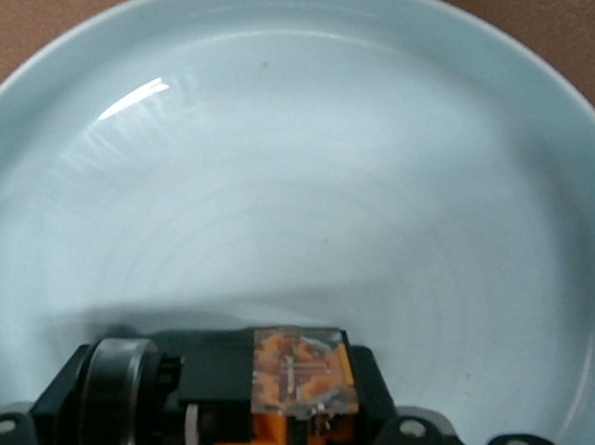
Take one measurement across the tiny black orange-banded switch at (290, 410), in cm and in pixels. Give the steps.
True size ≈ 2.4 cm
Edge pixels: (251, 397), (352, 433)
Size in pixels = √((352 - 251)² + (433 - 397)²) = 107 px
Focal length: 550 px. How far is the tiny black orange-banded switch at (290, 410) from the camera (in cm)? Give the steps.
Depth = focal length × true size / size in pixels = 550 × 2.4 / 107 = 12.3 cm
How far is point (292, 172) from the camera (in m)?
0.136
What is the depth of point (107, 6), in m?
0.135
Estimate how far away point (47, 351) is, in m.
0.151
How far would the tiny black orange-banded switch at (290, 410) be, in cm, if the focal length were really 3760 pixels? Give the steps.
Depth = focal length × true size / size in pixels = 3760 × 2.4 / 107 = 84.3 cm
